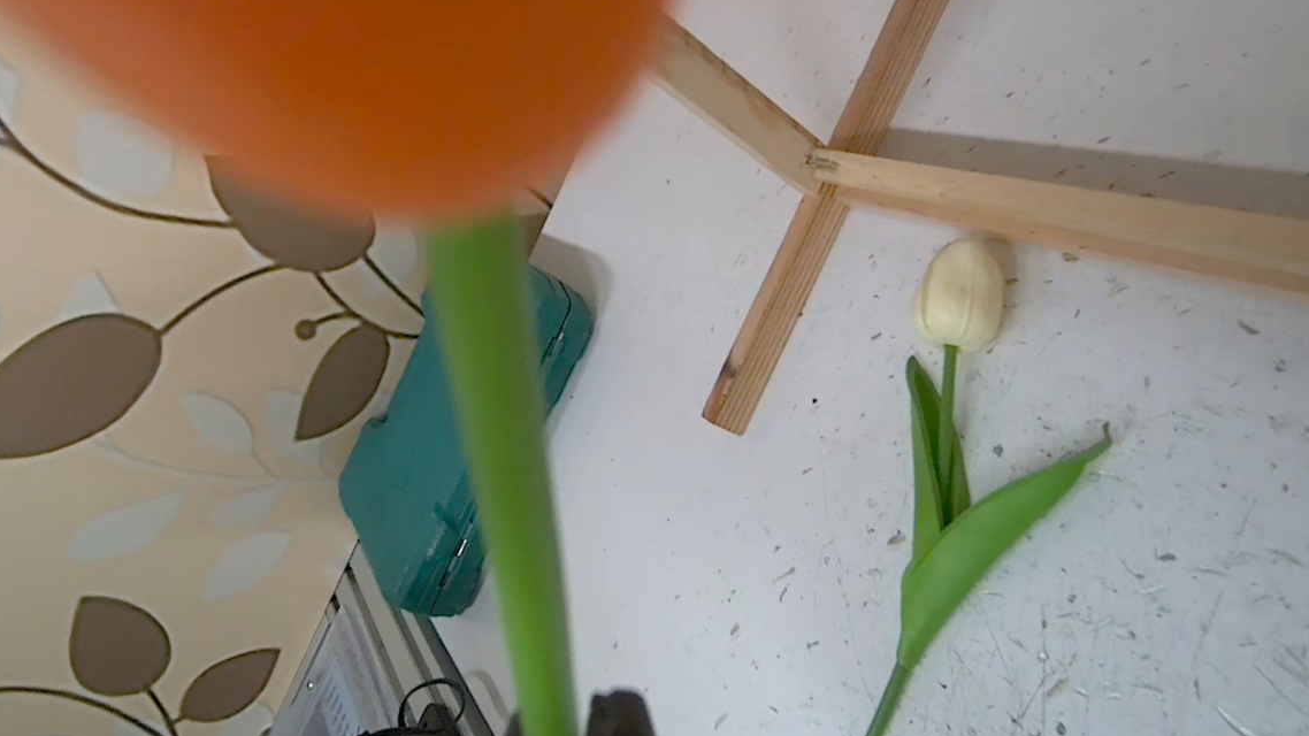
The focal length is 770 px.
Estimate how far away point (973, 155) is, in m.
0.36
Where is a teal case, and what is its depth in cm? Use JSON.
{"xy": [404, 483], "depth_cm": 58.1}
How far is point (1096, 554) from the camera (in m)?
0.28
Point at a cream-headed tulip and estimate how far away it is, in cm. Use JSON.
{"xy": [964, 286], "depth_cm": 31.4}
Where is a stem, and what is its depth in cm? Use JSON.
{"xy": [903, 669], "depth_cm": 30.7}
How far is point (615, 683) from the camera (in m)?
0.43
